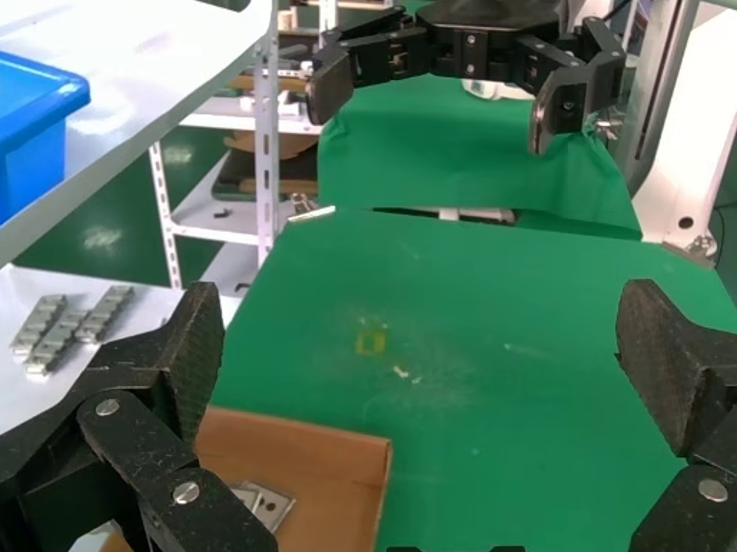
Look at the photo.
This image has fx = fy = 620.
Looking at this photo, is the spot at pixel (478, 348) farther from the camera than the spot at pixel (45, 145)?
Yep
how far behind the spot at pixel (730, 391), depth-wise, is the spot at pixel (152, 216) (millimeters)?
2264
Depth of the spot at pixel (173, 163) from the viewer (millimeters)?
2734
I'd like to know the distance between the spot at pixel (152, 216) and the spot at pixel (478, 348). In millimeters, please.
1961
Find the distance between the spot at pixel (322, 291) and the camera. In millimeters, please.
758
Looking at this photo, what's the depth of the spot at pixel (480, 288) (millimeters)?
774
